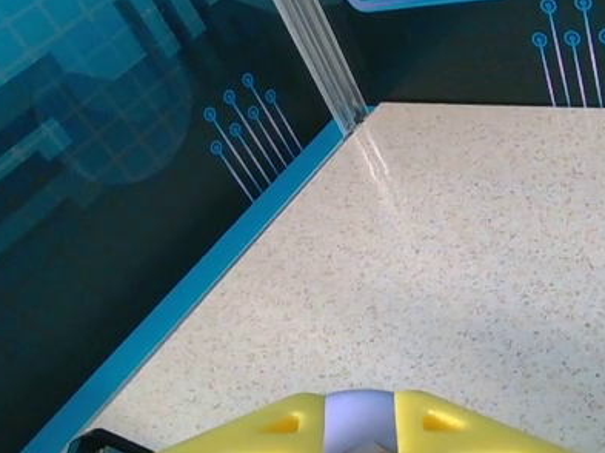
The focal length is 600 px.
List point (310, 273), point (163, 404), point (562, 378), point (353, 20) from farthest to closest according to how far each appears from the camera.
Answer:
point (353, 20), point (310, 273), point (163, 404), point (562, 378)

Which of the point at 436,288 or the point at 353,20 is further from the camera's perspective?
the point at 353,20

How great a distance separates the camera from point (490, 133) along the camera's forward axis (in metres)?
0.694

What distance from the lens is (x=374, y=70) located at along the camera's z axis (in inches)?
33.11

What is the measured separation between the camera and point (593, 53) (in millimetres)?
601

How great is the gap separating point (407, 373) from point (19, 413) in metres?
0.433

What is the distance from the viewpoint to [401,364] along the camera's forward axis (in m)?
0.514

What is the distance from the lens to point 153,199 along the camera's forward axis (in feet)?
2.424

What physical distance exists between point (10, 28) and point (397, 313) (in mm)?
468

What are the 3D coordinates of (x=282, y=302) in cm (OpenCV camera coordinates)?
(-2.0, 8.0, 64.2)

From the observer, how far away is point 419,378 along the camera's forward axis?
19.47 inches

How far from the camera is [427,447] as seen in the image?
0.238 ft

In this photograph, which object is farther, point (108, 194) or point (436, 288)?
point (108, 194)

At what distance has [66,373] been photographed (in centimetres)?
70.4

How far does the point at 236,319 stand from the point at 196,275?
136 mm

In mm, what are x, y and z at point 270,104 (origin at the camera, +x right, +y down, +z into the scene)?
(-44, -169, 833)

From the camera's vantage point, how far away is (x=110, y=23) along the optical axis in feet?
2.193

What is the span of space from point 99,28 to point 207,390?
400 millimetres

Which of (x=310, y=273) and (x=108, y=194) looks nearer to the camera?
(x=310, y=273)

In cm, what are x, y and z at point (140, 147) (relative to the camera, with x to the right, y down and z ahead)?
(-18.7, -9.3, 71.7)

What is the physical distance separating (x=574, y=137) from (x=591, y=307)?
0.232m

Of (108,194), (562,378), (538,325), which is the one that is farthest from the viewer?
(108,194)

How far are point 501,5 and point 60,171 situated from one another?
510mm
